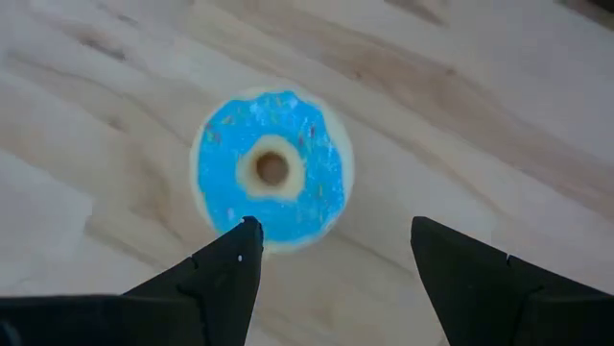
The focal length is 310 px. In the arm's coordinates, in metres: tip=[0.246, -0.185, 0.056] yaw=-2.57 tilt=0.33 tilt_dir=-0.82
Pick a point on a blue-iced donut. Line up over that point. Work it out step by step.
Blue-iced donut: pixel (275, 123)
Where the gripper would land: (334, 212)
Error right in the image ≈ -0.028 m
Error up in the image ≈ 0.041 m
Image right, in the arm's axes = (cos(yaw), sin(yaw)) = (cos(-2.57), sin(-2.57)) = (-0.841, -0.541)
Image up, in the arm's axes = (-sin(yaw), cos(yaw)) = (0.541, -0.841)
Move = error right × image right + error up × image up = -0.028 × (-0.841, -0.541) + 0.041 × (0.541, -0.841) = (0.046, -0.019) m
Goal = tip + move = (0.246, -0.185) + (0.046, -0.019) = (0.292, -0.204) m
Length of the move = √(0.046² + (-0.019)²) = 0.050 m
Already lined up (within 0.02 m)? 0.050 ≥ 0.02, so no
